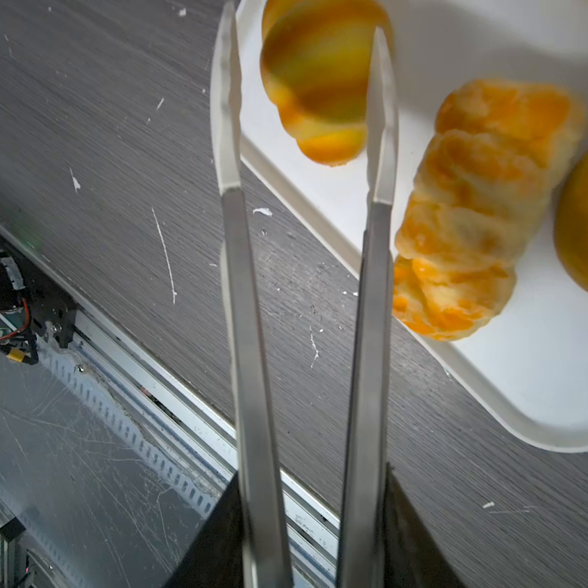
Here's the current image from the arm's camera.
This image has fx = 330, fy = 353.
Compare the depth of the croissant at pixel (509, 127) and the white tray. Which is farther? -> white tray
Estimate the croissant at pixel (509, 127)'s real width, not how big it looks in the image. (Unit: cm) Just the number. -> 5.7
